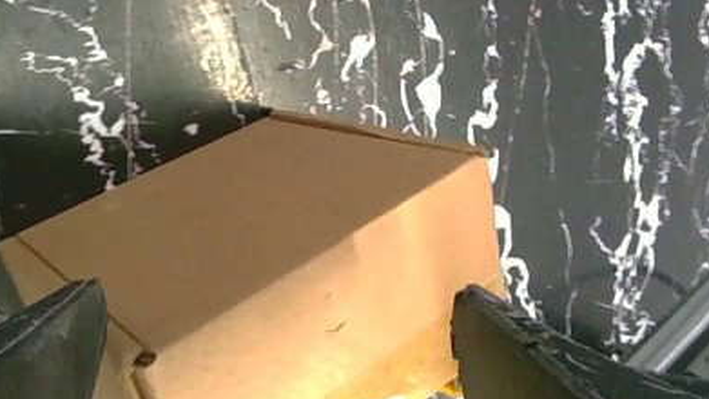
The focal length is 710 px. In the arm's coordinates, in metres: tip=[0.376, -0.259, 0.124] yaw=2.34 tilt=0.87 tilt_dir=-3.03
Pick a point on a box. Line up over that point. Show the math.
Box: at (283, 269)
Spot straight below the gripper: (222, 274)
Offset right in the image ≈ 0.011 m
Offset up in the image ≈ 0.002 m
Image right, in the arm's axes = (cos(yaw), sin(yaw)) = (cos(2.34), sin(2.34)) = (-0.696, 0.718)
Image up, in the arm's axes = (-sin(yaw), cos(yaw)) = (-0.718, -0.696)
Move = offset right × image right + offset up × image up = 0.011 × (-0.696, 0.718) + 0.002 × (-0.718, -0.696) = (-0.009, 0.007) m
Goal = tip + move = (0.376, -0.259) + (-0.009, 0.007) = (0.367, -0.252) m
Length of the move = √((-0.009)² + 0.007²) = 0.011 m
Lined up to begin with (within 0.02 m)? 0.011 < 0.02, so yes
